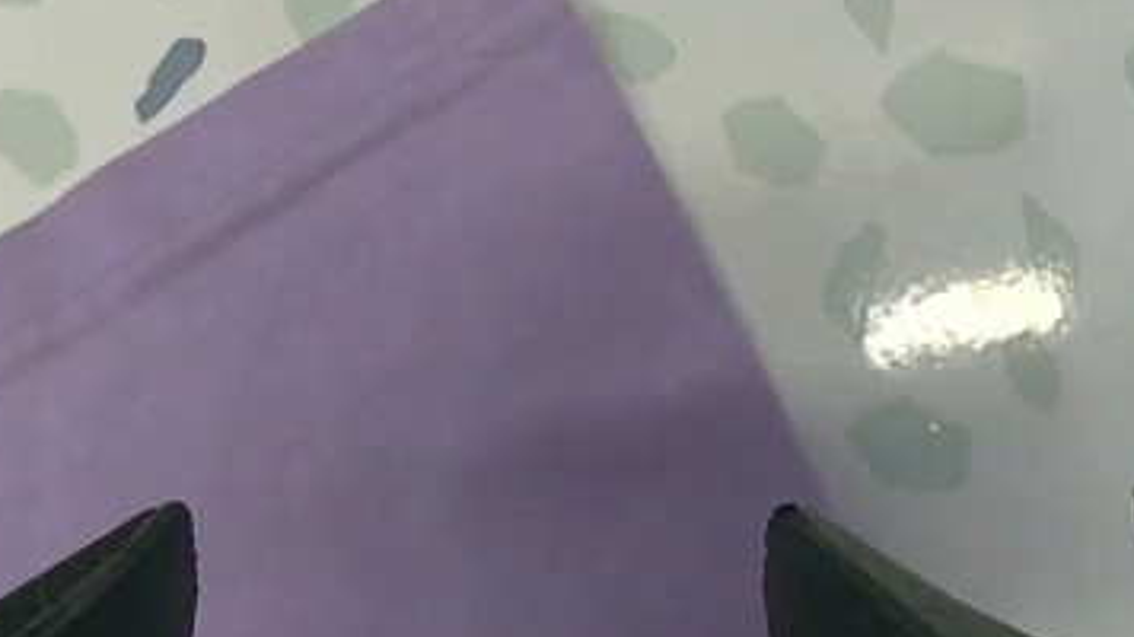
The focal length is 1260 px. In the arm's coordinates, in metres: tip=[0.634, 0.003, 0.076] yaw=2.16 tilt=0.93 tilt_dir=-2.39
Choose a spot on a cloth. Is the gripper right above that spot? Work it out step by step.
Cloth: at (393, 313)
Going straight down, the gripper lands at: (542, 513)
Offset right in the picture ≈ -0.024 m
Offset up in the picture ≈ 0.033 m
Picture right, in the arm's axes = (cos(yaw), sin(yaw)) = (cos(2.16), sin(2.16)) = (-0.556, 0.831)
Picture up, in the arm's axes = (-sin(yaw), cos(yaw)) = (-0.831, -0.556)
Move = offset right · picture right + offset up · picture up = -0.024 · (-0.556, 0.831) + 0.033 · (-0.831, -0.556) = (-0.014, -0.038) m
New position = tip + move = (0.634, 0.003) + (-0.014, -0.038) = (0.620, -0.035) m
Length of the move = √((-0.014)² + (-0.038)²) = 0.040 m
Lined up (within 0.02 m)? 0.040 ≥ 0.02, so no
